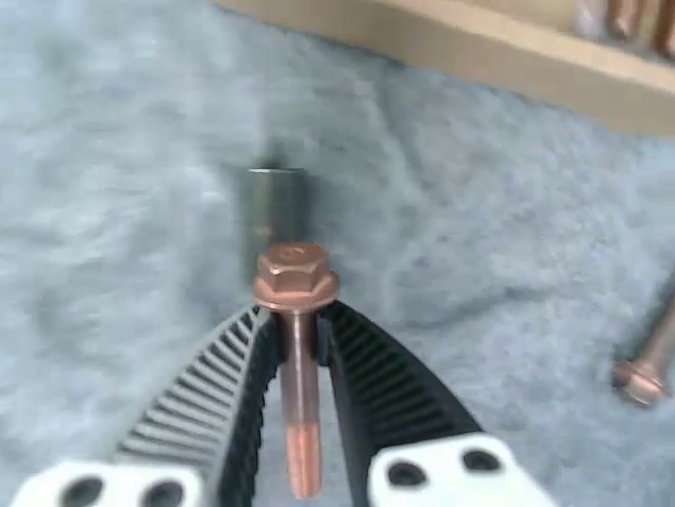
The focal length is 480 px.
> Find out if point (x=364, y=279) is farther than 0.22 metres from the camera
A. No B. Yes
A
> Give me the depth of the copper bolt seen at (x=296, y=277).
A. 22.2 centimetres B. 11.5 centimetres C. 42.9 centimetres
B
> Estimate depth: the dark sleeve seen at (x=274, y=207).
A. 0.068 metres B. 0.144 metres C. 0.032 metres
B
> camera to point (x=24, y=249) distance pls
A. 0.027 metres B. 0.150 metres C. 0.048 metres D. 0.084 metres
B
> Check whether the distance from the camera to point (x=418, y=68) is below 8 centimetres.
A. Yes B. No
B
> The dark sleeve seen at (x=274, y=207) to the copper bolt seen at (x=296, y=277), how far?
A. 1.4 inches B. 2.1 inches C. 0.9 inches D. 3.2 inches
A
